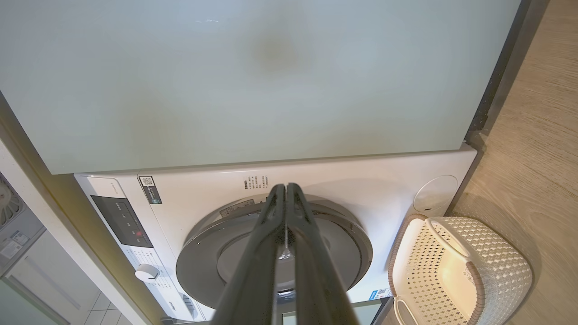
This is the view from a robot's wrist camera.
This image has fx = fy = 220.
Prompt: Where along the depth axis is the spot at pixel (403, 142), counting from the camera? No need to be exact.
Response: Approximately 42 centimetres.

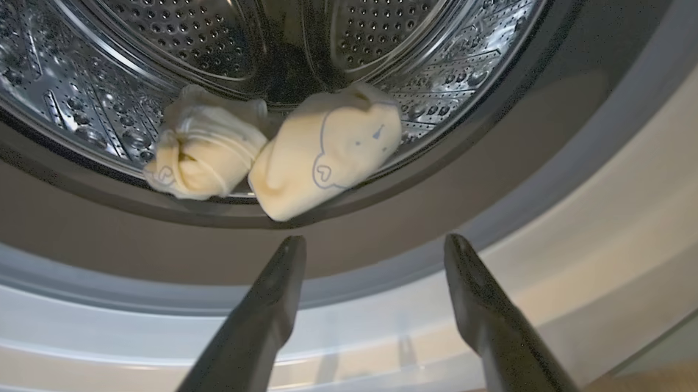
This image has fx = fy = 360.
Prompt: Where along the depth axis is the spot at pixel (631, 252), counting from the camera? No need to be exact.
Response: Approximately 18 centimetres.

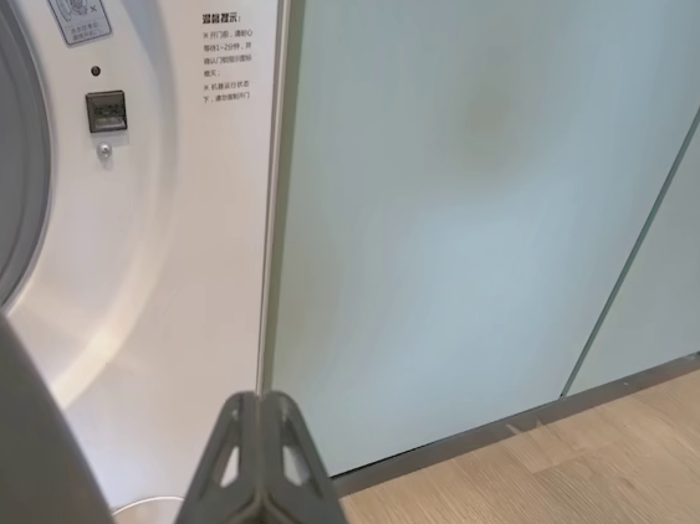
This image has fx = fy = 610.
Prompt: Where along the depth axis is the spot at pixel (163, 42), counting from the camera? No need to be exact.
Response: Approximately 31 centimetres.

